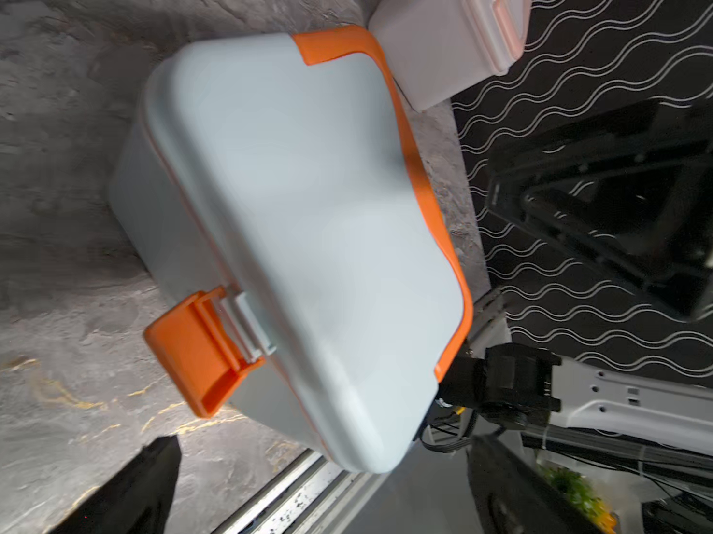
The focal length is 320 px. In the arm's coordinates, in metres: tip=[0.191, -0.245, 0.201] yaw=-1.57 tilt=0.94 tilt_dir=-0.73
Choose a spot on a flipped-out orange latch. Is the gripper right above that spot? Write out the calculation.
Flipped-out orange latch: pixel (204, 362)
Where the gripper would land: (218, 415)
Error right in the picture ~ -0.008 m
Error up in the picture ~ 0.022 m
Picture right, in the arm's axes = (cos(yaw), sin(yaw)) = (cos(-1.57), sin(-1.57)) = (0.001, -1.000)
Picture up, in the arm's axes = (-sin(yaw), cos(yaw)) = (1.000, 0.001)
Move = error right * picture right + error up * picture up = -0.008 * (0.001, -1.000) + 0.022 * (1.000, 0.001) = (0.022, 0.008) m
Target = tip + move = (0.191, -0.245) + (0.022, 0.008) = (0.213, -0.237) m
Distance to move = sqrt(0.022**2 + 0.008**2) = 0.023 m
Lined up (within 0.02 m)? 0.023 >= 0.02, so no
